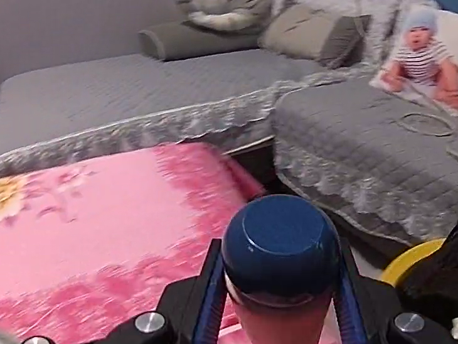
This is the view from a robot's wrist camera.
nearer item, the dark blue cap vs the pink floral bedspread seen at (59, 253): the dark blue cap
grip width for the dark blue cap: 3 centimeters
